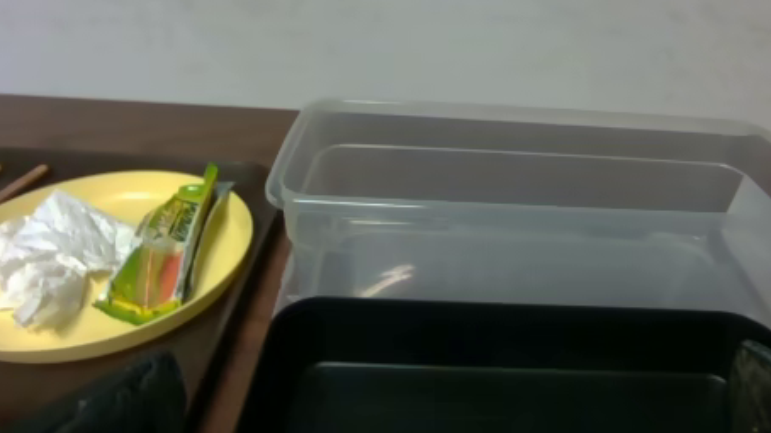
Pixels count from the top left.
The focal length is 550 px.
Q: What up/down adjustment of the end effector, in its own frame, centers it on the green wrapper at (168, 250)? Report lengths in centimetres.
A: 11cm down.
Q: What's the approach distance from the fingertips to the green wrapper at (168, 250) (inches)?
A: 9in.
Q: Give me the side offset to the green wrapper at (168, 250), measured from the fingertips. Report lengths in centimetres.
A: 18cm left.
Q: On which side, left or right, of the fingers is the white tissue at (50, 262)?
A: Left.
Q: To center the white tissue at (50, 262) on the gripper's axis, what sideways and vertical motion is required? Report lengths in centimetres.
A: 23cm left, 10cm down.
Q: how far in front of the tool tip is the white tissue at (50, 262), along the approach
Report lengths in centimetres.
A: 20cm.
